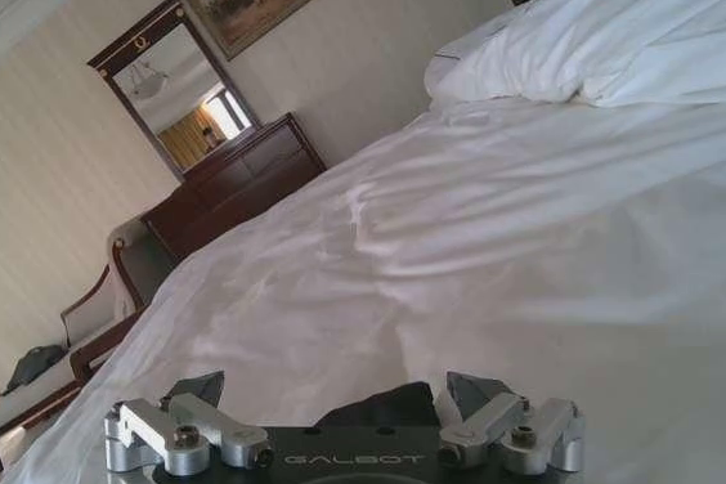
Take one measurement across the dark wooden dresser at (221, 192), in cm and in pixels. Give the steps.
Actual size ≈ 114.6 cm
Edges: (155, 235), (306, 138)
Size in the image = √((306 − 155)² + (235 − 138)²) = 179 px
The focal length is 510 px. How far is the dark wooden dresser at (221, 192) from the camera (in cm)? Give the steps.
Distance = focal length × actual size / size in the image = 510 × 114.6 / 179 = 326.5 cm
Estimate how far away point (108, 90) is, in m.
3.431
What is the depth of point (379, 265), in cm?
61.2
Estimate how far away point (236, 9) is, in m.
3.265
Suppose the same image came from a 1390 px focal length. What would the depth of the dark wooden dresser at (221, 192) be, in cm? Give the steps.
Distance = focal length × actual size / size in the image = 1390 × 114.6 / 179 = 889.9 cm
